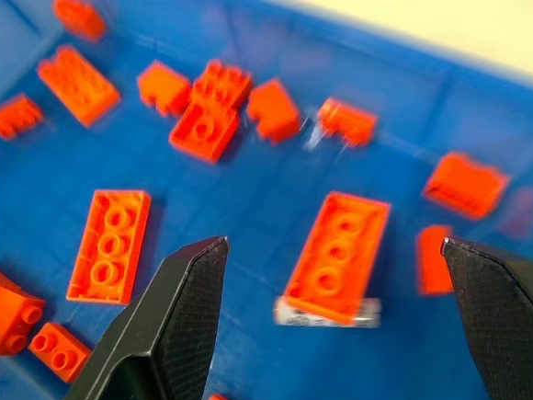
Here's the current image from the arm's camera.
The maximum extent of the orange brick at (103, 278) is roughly 2.5 in.
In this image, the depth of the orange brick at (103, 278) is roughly 7.8 in.
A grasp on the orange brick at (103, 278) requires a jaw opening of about 1.3 in.
